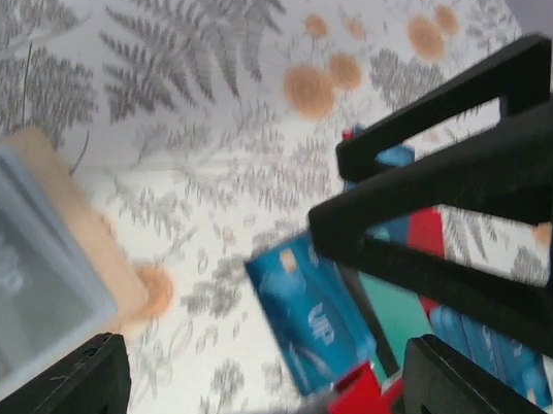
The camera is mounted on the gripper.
Input: Depth of the spot at pixel (164, 352) from the viewer? No need to be exact.
Output: 0.23 metres.
Input: What is the depth value of the spot at pixel (88, 110)? No need to be exact.
Output: 0.24 metres.
Input: Is it the case that the spot at pixel (259, 93) lies farther from the camera than the spot at pixel (490, 94)? Write 1 for yes and 0 for no.
Output: 1
Input: How far away does the spot at pixel (391, 397) sit from the point where this was shot? No need to be exact.
Output: 0.28 metres.
Input: Where along the depth axis is the spot at pixel (349, 300), counting from the camera? No need to be exact.
Output: 0.28 metres.
Input: Give the depth of the spot at pixel (284, 178) relative to the camera. No need to be exact.
Output: 0.29 metres.
